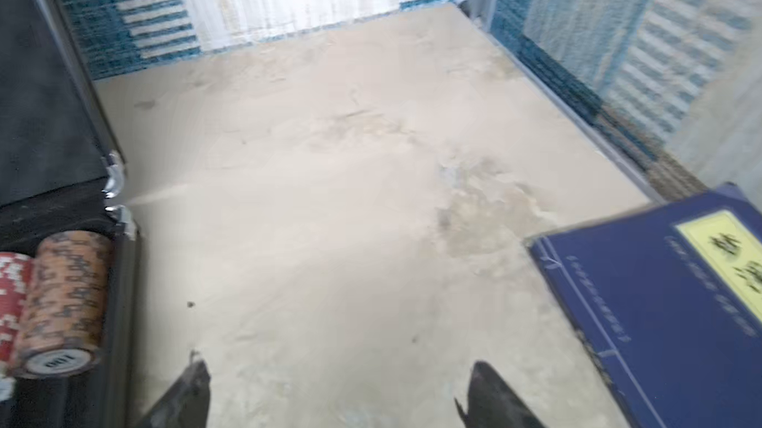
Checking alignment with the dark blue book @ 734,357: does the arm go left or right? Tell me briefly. The answer is right.
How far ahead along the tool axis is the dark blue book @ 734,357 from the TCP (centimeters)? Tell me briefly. The dark blue book @ 734,357 is 7.3 cm ahead.
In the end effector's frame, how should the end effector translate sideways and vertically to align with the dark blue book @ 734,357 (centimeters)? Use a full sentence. The gripper should go 20.4 cm to the right and 7.4 cm down.
